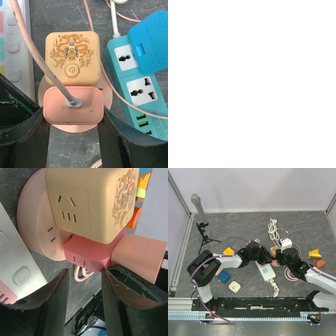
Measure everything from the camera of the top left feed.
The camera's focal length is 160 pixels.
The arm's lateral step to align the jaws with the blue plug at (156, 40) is 9cm to the right.
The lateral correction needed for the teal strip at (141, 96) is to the right.
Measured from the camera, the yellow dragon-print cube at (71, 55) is 16cm away.
